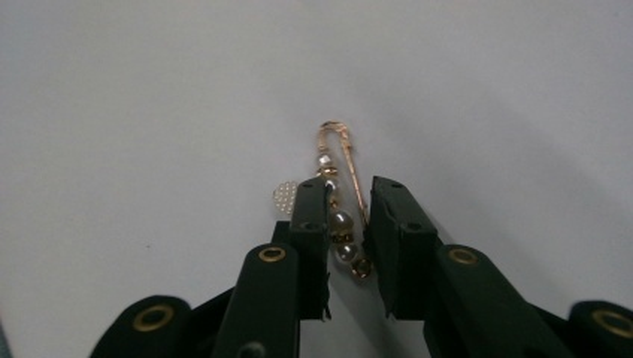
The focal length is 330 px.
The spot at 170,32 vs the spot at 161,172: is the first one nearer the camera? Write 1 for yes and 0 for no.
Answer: 0
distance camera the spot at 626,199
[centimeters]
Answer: about 10.7 centimetres
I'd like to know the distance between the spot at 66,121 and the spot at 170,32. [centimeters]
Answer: about 6.0 centimetres
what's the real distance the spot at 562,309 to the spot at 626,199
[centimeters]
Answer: about 4.4 centimetres
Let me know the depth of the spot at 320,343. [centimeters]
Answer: about 9.9 centimetres
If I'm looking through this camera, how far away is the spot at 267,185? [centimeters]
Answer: about 11.8 centimetres
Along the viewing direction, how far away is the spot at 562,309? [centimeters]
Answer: about 9.7 centimetres
